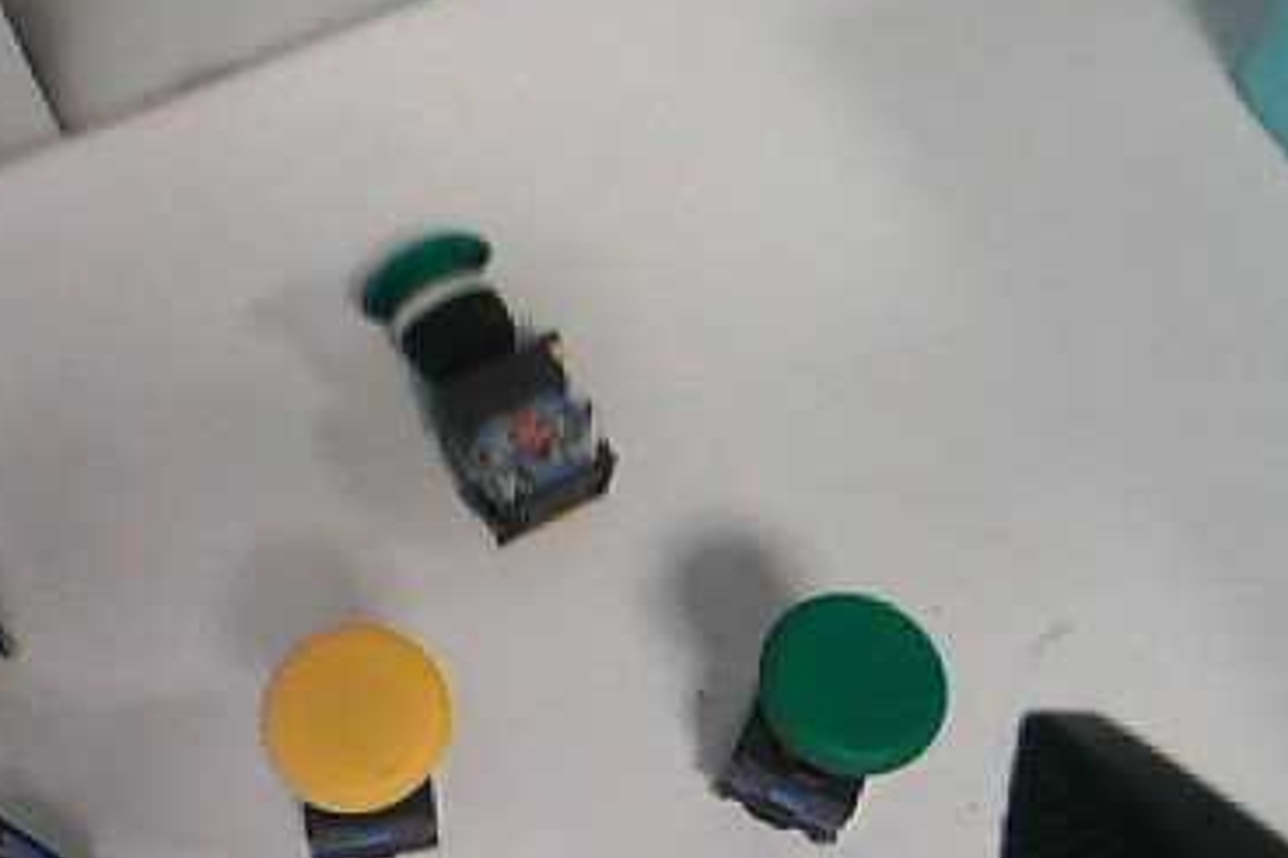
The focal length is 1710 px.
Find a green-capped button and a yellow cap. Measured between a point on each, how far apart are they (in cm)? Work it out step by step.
Green-capped button: pixel (852, 667), depth ~ 35.7 cm
Yellow cap: pixel (362, 695), depth ~ 35.1 cm
Difference across the image ~ 10.1 cm
Depth difference = 35.7 - 35.1 = 0.6 cm
Distance = sqrt(difference across the image**2 + depth difference**2) = sqrt(10.1**2 + 0.6**2) = 10.1 cm
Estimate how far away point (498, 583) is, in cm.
44.2
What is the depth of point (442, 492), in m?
0.45
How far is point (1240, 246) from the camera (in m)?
0.49
